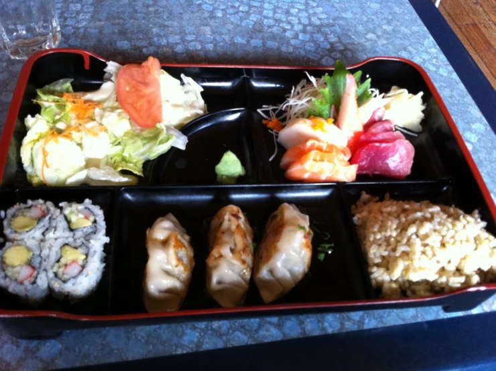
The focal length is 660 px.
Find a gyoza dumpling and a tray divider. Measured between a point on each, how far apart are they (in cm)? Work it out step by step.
Gyoza dumpling: pixel (229, 257), depth ≈ 44.1 cm
Tray divider: pixel (356, 239), depth ≈ 46.9 cm
Difference across the image ≈ 9.0 cm
Depth difference = 46.9 - 44.1 = 2.8 cm
Straight-line distance = √(difference across the image² + depth difference²) = √(9.0² + 2.8²) = 9.4 cm
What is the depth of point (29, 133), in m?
0.490
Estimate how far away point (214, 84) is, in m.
0.583
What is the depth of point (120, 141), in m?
0.515
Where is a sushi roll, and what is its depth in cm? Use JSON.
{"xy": [74, 266], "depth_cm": 43.1}
